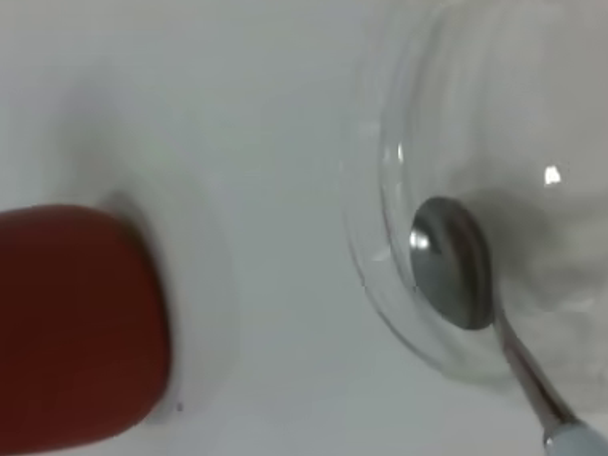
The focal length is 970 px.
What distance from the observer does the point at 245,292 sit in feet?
1.010

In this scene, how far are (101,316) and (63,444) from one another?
0.173 feet

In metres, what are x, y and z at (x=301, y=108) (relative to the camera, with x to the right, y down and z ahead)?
(-0.001, -0.032, 0.268)

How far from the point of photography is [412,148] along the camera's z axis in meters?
0.232

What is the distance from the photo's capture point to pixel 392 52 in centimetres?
23.4

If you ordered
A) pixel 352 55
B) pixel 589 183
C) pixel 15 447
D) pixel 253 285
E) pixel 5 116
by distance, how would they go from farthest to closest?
pixel 5 116, pixel 15 447, pixel 253 285, pixel 352 55, pixel 589 183

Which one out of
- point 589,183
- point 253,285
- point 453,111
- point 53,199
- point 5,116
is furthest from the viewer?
point 5,116

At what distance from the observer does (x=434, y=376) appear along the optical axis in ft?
0.780

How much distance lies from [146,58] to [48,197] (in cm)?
13.1

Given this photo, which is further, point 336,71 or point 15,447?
point 15,447

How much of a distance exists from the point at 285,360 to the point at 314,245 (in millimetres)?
42

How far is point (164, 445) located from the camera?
0.378 m

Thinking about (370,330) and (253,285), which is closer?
(370,330)

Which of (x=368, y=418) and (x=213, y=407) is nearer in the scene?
(x=368, y=418)

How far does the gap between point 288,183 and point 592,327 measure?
0.358 feet

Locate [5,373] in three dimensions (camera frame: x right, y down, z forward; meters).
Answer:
(-0.099, 0.048, 0.316)

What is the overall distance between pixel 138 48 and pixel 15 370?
4.75 inches

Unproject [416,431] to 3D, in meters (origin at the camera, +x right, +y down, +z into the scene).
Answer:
(0.029, 0.052, 0.247)

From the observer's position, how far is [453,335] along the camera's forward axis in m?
0.230

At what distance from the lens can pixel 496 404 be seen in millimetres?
222

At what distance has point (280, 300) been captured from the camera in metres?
0.291

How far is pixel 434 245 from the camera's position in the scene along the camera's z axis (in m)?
0.201

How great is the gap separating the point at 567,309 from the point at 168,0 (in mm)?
182
